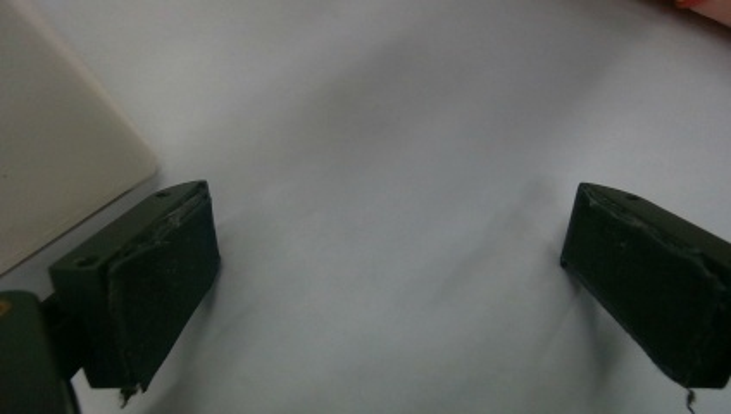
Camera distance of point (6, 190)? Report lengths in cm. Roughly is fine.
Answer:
roughly 8 centimeters
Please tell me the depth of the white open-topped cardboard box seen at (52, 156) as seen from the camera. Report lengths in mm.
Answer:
roughly 83 millimeters
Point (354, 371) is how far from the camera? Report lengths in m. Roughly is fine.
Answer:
roughly 0.08 meters
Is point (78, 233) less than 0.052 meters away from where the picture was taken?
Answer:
no
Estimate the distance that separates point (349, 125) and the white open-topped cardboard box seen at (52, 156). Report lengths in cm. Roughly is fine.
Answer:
roughly 7 centimeters
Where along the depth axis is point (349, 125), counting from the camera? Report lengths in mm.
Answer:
roughly 115 millimeters
